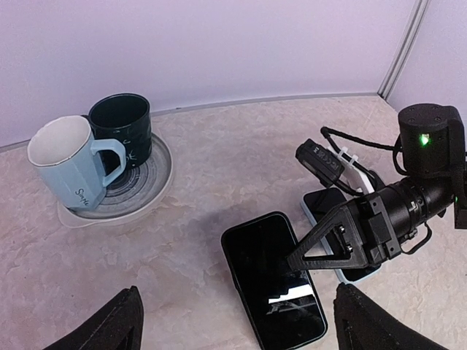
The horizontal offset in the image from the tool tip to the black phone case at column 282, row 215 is 5.9 centimeters right.
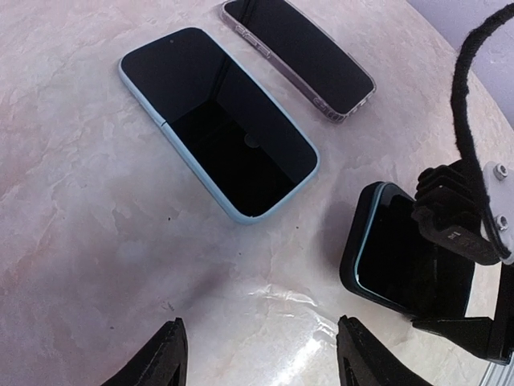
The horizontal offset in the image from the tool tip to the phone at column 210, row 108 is 3.2 centimeters left.
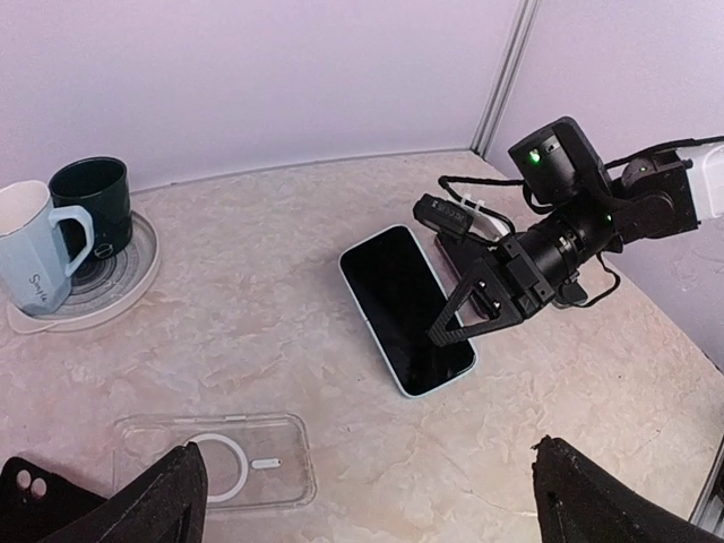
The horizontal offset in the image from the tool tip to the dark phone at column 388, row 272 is 2.3 centimeters right.
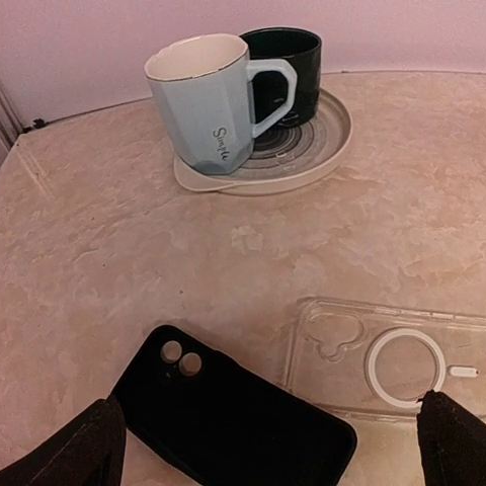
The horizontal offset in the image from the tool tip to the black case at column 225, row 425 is 2.5 centimeters left.
